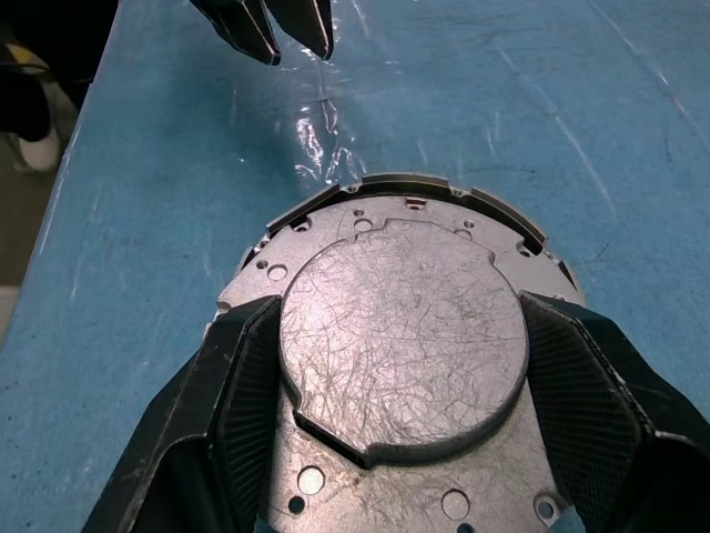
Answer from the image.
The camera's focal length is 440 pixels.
Comparing the point at x=394, y=353 and the point at x=176, y=80, the more distant object is the point at x=176, y=80.
In terms of distance to the camera, between the point at x=244, y=101 and the point at x=211, y=344 the larger belongs to the point at x=244, y=101.
The point at x=130, y=234 has a depth from the camera of 18.0 centimeters.
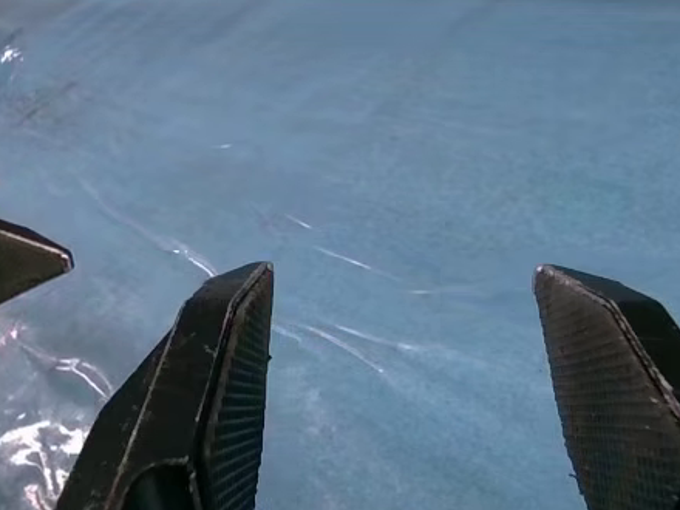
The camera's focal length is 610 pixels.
Comparing the point at x=156, y=112 and the point at x=589, y=61, the more distant object is the point at x=156, y=112.
In terms of distance to the camera, between the point at x=147, y=78 and the point at x=169, y=459 the larger belongs to the point at x=147, y=78.
The point at x=617, y=48 has a depth from the camera of 30.0 centimeters.
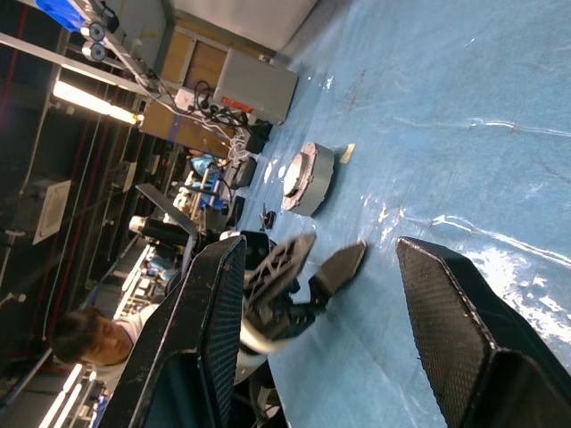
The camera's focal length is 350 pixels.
Comparing the point at x=163, y=325 and the point at x=330, y=360, the more distant object is the point at x=330, y=360.
In terms of distance to the camera, between the point at x=523, y=143 and the point at x=178, y=309 the larger belongs to the point at x=523, y=143.
The point at x=342, y=197 has a depth from the camera of 39.0 centimeters.
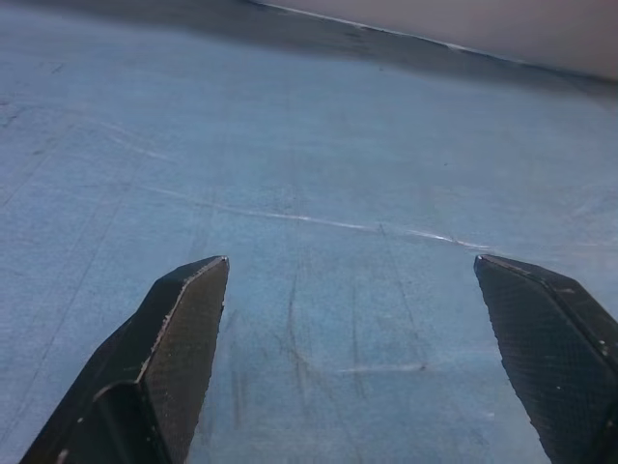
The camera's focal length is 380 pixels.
Comparing the point at x=85, y=278 and the point at x=548, y=118, the more distant object is the point at x=548, y=118.
In terms of distance to the camera, between the point at x=264, y=67 and the point at x=353, y=288 the larger belongs to the point at x=264, y=67.
The point at x=455, y=45 has a depth from the camera of 53.3 centimeters.
